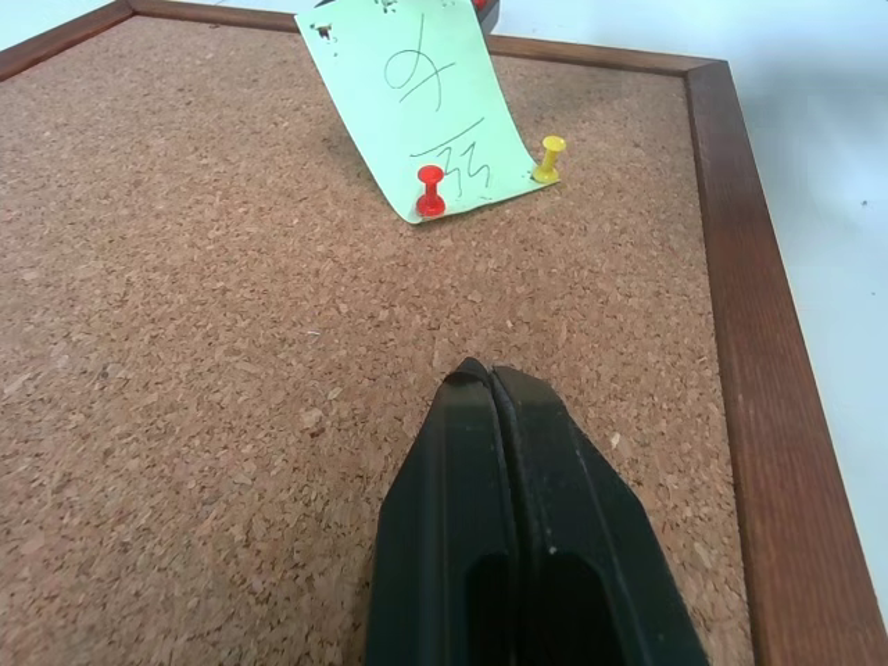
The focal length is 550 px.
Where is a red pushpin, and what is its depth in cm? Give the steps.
Location: (430, 204)
Edge pixels: (430, 165), (430, 217)
Apparent size = 217 − 165 = 52 px
True size ≈ 1.4 cm
Depth = focal length × true size / apparent size = 550 × 1.4 / 52 = 14.8 cm
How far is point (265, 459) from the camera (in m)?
0.099
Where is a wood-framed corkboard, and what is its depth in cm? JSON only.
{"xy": [809, 590], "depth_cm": 8.4}
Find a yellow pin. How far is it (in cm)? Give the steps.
Location: (544, 174)
Edge pixels: (544, 181), (554, 137)
Apparent size = √((554 − 544)² + (181 − 137)²) = 45 px
True size ≈ 1.3 cm
Depth = focal length × true size / apparent size = 550 × 1.3 / 45 = 15.9 cm
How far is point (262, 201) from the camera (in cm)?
15.7
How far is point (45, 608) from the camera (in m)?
0.081
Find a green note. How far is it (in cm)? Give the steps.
Location: (405, 68)
Edge pixels: (349, 128), (493, 71)
Apparent size = √((493 − 349)² + (128 − 71)²) = 155 px
True size ≈ 4.9 cm
Depth = focal length × true size / apparent size = 550 × 4.9 / 155 = 17.4 cm
